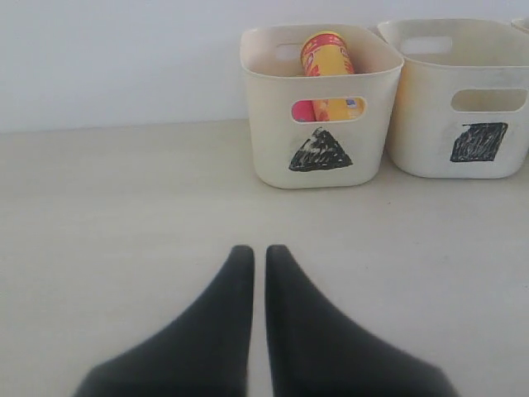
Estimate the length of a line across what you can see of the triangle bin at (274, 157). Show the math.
True span ≈ 16.0 cm
Opposite edges: (248, 109), (393, 102)
Span in pixels = sqrt((393 - 248)^2 + (109 - 102)^2) = 145 px
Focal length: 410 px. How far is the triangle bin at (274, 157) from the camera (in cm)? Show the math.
Distance from the camera = focal length * true span / span in pixels = 410 * 16.0 / 145 = 45.2 cm
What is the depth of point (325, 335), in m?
0.068
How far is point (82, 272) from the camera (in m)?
0.403
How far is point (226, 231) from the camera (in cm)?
44.7
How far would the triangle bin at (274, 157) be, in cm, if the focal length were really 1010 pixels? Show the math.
Distance from the camera = focal length * true span / span in pixels = 1010 * 16.0 / 145 = 111.4 cm
